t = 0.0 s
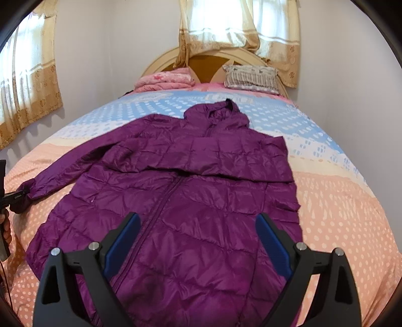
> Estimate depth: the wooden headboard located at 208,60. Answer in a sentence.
Its depth is about 1.39 m.
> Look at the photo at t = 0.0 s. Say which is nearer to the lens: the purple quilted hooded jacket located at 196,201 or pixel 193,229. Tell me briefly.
Pixel 193,229.
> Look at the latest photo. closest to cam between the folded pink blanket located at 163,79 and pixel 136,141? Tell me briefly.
Should be pixel 136,141.
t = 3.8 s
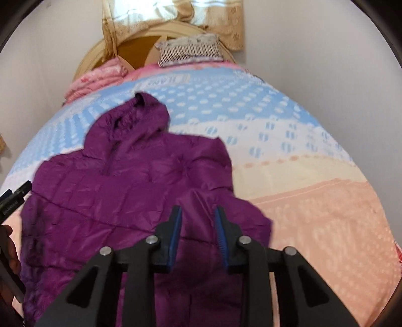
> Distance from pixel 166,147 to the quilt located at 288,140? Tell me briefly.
Estimated: 0.25 m.
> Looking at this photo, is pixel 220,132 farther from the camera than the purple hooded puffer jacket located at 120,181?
yes
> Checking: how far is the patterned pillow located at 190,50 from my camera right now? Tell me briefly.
1.00 m.
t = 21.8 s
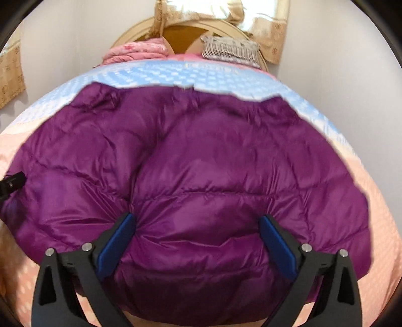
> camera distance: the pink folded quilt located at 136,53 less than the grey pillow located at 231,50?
yes
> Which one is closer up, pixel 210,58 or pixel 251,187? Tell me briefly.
Pixel 251,187.
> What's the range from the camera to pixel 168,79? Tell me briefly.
About 0.45 m.
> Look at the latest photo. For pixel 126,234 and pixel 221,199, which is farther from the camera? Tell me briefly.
Farther: pixel 221,199
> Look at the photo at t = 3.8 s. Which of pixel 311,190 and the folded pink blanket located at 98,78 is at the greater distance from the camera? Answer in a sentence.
The folded pink blanket located at 98,78 is the more distant one.
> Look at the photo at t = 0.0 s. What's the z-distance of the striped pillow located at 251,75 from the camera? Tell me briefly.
Maybe 1.24 m.
